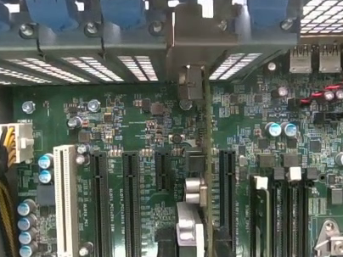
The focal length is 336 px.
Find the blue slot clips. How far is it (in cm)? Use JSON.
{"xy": [111, 1], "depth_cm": 9.0}
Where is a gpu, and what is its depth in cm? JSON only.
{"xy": [193, 254], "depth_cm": 12.1}
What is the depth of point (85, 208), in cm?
21.5
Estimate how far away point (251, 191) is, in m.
0.216
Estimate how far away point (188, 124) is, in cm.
21.5
